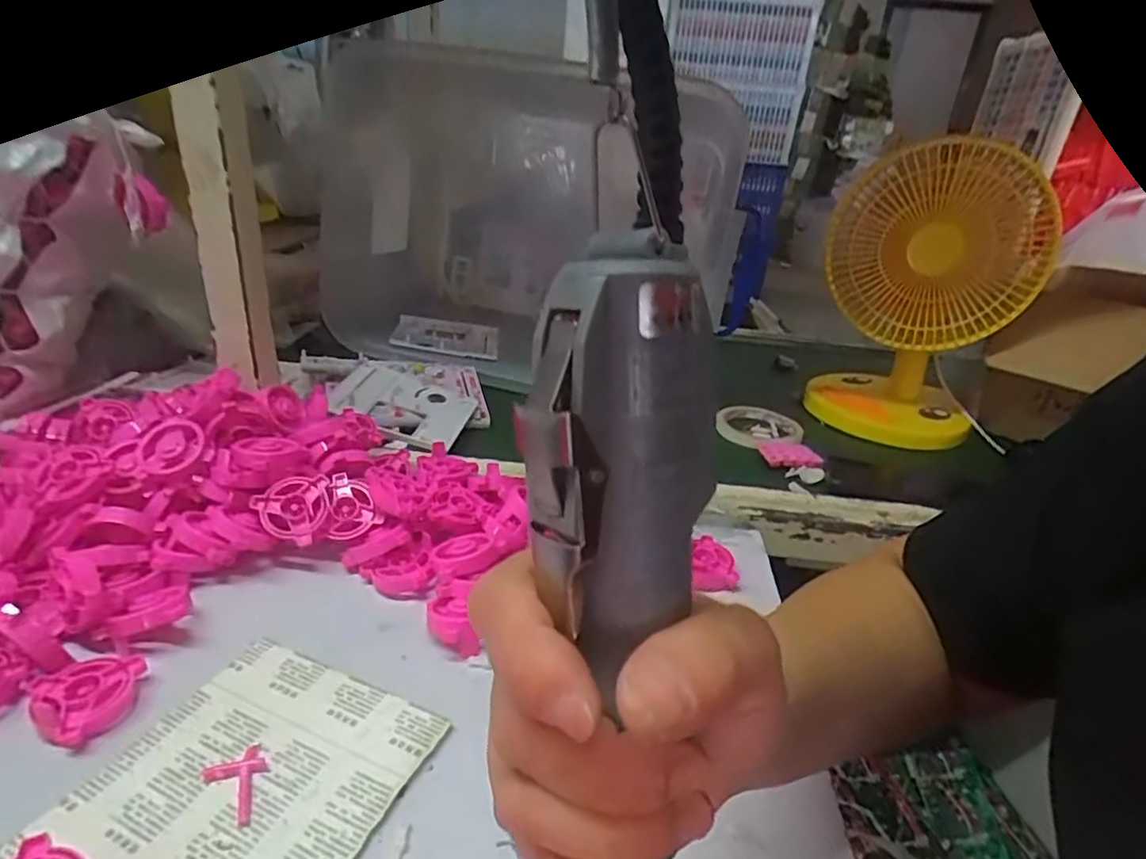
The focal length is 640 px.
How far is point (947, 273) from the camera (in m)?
0.681
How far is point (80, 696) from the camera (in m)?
0.357
